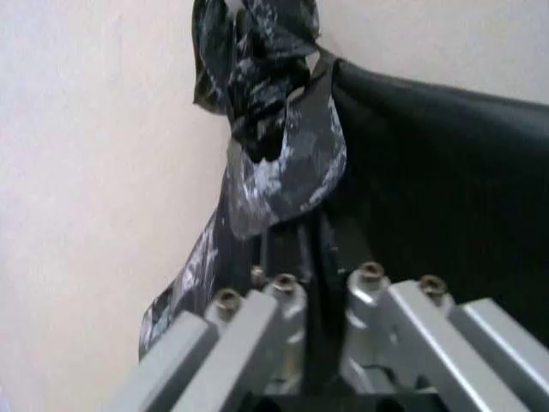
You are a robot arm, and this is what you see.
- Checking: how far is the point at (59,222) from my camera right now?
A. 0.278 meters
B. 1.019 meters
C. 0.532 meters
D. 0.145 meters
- A
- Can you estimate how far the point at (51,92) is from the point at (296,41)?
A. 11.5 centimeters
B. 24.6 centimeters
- B
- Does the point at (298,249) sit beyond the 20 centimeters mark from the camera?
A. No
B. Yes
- A
